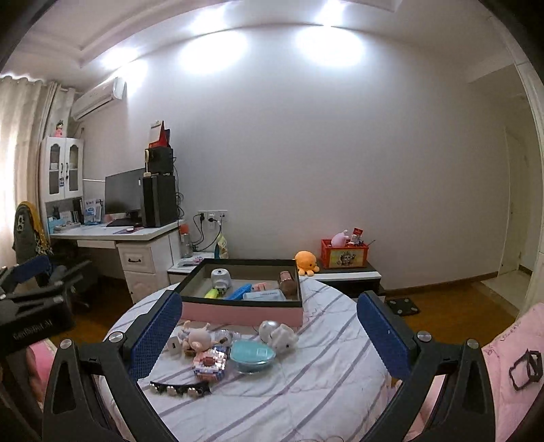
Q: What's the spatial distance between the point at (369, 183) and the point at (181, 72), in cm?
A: 192.0 cm.
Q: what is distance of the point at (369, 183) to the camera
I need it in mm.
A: 1493 mm.
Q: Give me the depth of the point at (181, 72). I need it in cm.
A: 138.4 cm.
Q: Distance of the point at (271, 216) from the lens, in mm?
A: 1603 mm.
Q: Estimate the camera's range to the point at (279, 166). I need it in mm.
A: 1519 mm.
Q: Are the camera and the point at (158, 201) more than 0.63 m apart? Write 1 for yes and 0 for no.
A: 1
